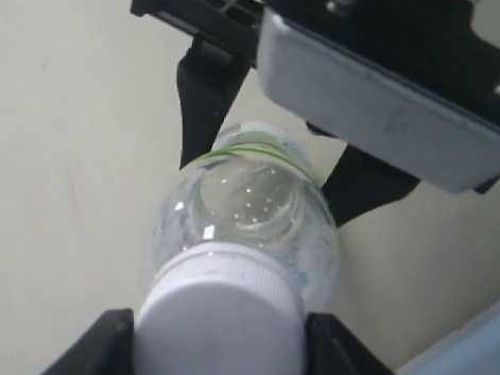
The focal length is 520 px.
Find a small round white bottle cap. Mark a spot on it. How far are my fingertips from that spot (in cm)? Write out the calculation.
Where the fingertips would meet: at (225, 350), depth ≈ 12.0 cm
Small round white bottle cap: at (207, 322), depth ≈ 10.9 cm
Forward = object depth - fingertip depth = 10.9 - 12.0 = -1.1 cm
Right of the fingertips ≈ -0.4 cm
Down from the fingertips ≈ -0.9 cm
Distance = sqrt(forward^2 + right^2 + down^2) = sqrt((-1.1)^2 + (-0.4)^2 + (-0.9)^2) = 1.5 cm
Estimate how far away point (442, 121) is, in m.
0.12
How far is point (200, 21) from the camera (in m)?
0.20
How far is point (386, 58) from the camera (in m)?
0.12
